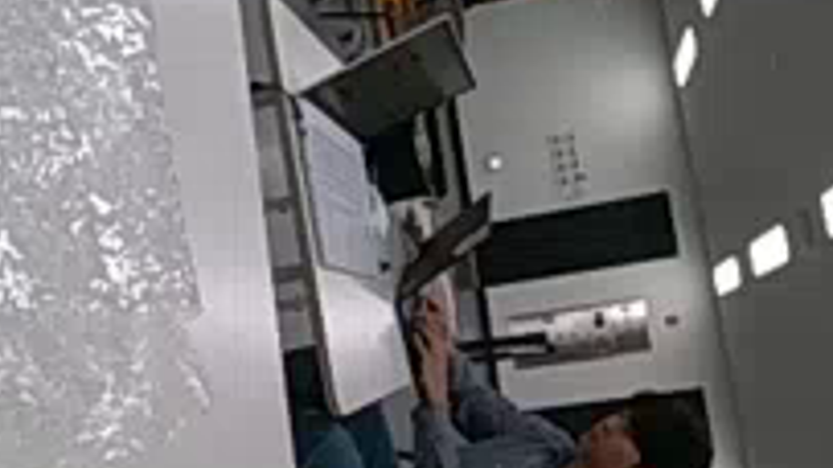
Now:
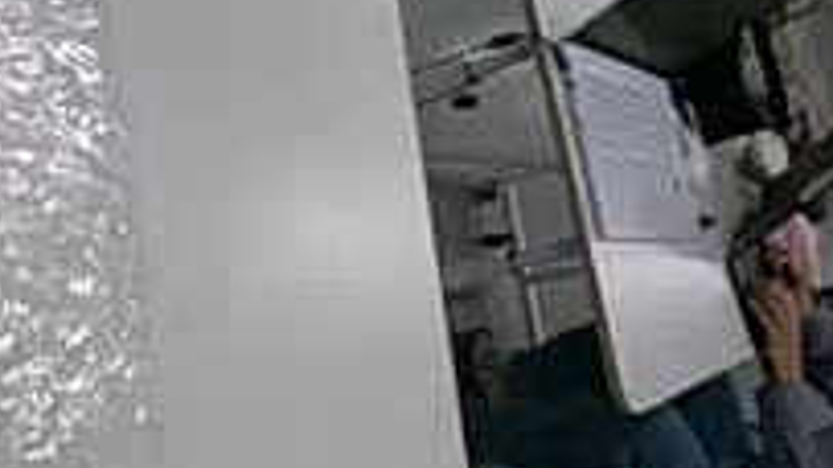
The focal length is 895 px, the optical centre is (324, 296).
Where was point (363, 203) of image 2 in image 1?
[230, 188]
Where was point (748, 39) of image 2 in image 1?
[421, 121]
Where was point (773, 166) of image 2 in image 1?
[425, 229]
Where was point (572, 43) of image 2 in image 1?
[304, 98]
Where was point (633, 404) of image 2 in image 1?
[343, 407]
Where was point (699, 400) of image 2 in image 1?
[360, 426]
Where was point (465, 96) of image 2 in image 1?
hidden
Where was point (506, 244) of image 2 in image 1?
hidden
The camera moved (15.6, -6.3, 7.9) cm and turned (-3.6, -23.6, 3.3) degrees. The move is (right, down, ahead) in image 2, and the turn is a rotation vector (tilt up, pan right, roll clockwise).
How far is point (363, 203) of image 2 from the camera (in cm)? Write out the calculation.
In image 1: (230, 188)
Lens distortion: small
With the camera's turn undone = (230, 188) rotated by (3.6, 23.6, -3.3) degrees = (601, 119)
Shift in x = 601 − 363 = 238 px
Pixels from centre = 601 − 324 = 277 px
Depth = (focal length × move right − pixels from centre × move ahead) / shift = (895 × 15.6 − 277 × 7.9) / 238 = (13962 − 2188.3) / 238 = 11773.7 / 238 = 49.5 cm
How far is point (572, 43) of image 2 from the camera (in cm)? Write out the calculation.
In image 1: (304, 98)
Lens distortion: small
With the camera's turn undone = (304, 98) rotated by (3.6, 23.6, -3.3) degrees = (679, 9)
Shift in x = 679 − 572 = 107 px
Pixels from centre = 679 − 324 = 355 px
Depth = (focal length × move right − pixels from centre × move ahead) / shift = (895 × 15.6 − 355 × 7.9) / 107 = (13962 − 2804.5) / 107 = 11157.5 / 107 = 104.3 cm
